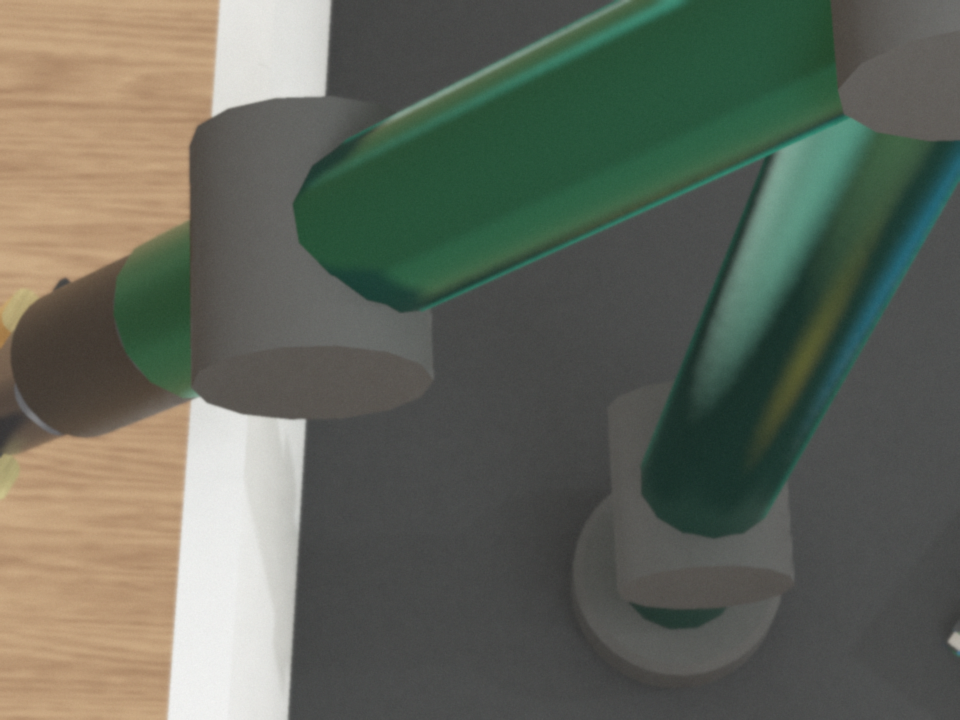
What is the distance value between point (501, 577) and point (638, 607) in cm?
7.7

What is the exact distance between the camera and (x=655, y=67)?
78.3cm

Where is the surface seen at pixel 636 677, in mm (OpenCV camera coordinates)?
(69, 141, 1350)

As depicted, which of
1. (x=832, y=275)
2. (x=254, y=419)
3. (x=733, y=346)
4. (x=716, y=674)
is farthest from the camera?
(x=716, y=674)

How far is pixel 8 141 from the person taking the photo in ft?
7.542

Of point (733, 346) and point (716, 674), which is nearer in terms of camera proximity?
point (733, 346)

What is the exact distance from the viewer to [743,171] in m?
1.436

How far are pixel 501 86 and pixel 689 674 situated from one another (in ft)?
1.819

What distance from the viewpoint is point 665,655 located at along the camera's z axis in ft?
4.352

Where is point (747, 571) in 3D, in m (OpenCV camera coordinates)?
(0.105, 0.083, 1.190)

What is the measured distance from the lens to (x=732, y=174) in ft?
4.710

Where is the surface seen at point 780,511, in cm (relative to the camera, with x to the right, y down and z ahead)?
(11.9, 6.0, 120.4)

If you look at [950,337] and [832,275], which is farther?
[950,337]

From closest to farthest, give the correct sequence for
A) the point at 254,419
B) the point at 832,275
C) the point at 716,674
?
the point at 832,275 < the point at 254,419 < the point at 716,674

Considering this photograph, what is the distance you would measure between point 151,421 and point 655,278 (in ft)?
2.878

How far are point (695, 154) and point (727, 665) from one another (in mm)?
574

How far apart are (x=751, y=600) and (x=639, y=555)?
6.6 cm

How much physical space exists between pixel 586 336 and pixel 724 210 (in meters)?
0.091

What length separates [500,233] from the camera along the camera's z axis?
83.3cm

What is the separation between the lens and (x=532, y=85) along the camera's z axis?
2.664ft

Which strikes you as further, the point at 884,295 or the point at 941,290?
the point at 941,290

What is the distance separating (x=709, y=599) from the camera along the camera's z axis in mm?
1232

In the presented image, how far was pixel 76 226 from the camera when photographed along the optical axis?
2.278 m
